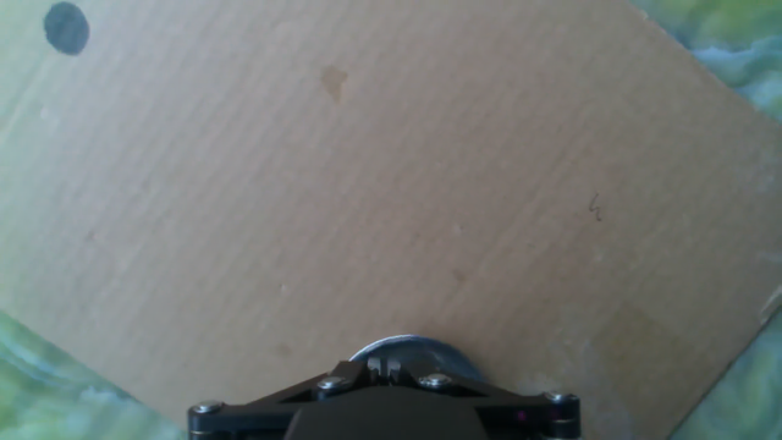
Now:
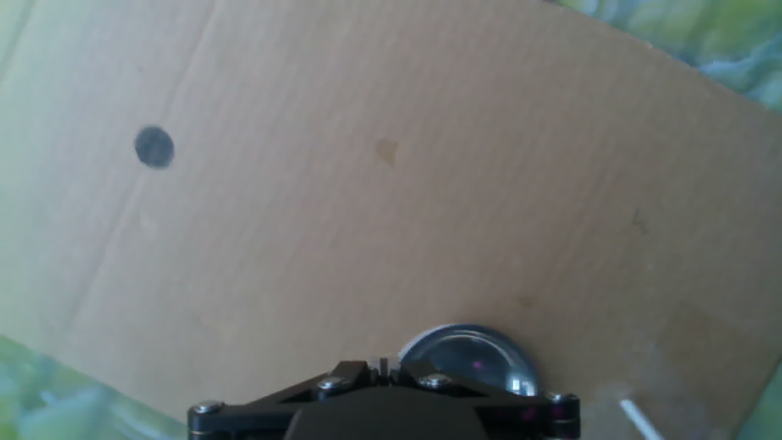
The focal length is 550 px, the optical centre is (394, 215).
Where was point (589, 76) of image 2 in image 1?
[571, 44]
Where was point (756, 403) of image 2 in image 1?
[688, 414]
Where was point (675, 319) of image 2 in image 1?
[618, 315]
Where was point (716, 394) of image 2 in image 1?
[648, 398]
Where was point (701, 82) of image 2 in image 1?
[692, 69]
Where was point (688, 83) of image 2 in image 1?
[677, 68]
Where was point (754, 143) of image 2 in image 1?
[736, 143]
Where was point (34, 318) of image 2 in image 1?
out of view
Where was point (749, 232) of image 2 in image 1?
[713, 238]
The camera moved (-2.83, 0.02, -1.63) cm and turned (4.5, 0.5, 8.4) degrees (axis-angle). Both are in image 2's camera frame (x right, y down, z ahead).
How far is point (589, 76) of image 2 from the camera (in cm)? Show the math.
In image 1: (571, 44)
Lens distortion: small
Without the rotation = (571, 44) rotated by (-4.5, -0.5, -8.4) degrees = (539, 68)
Shift in x = 539 - 589 = -50 px
Pixels from centre = 539 - 394 = 145 px
Depth = (focal length · move right - pixels from centre · move ahead) / shift = (550 · (-2.83) - 145 · (-1.63)) / (-50) = (-1556.5 - (-236.35)) / (-50) = -1320.15 / (-50) = 26.4 cm
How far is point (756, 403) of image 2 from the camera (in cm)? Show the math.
In image 1: (688, 414)
Lens distortion: small
Without the rotation = (688, 414) rotated by (-4.5, -0.5, -8.4) degrees = (720, 417)
Shift in x = 720 - 756 = -36 px
Pixels from centre = 720 - 394 = 326 px
Depth = (focal length · move right - pixels from centre · move ahead) / shift = (550 · (-2.83) - 326 · (-1.63)) / (-36) = (-1556.5 - (-531.38)) / (-36) = -1025.12 / (-36) = 28.5 cm
